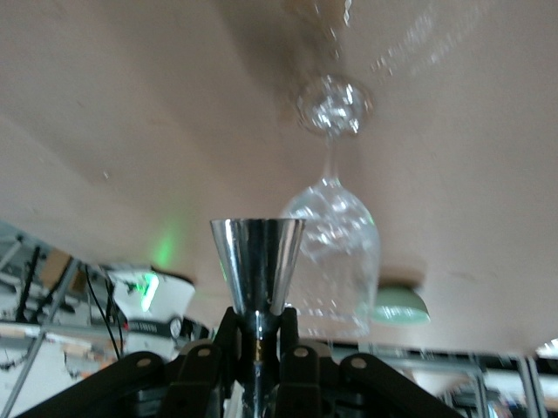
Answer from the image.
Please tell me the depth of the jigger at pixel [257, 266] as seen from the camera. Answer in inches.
5.1 in
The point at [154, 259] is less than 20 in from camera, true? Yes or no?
no
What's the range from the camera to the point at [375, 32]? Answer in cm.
24.4 cm
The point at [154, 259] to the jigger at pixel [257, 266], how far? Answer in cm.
68.9 cm
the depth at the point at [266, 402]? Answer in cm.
13.2 cm
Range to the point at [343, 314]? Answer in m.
0.218 m
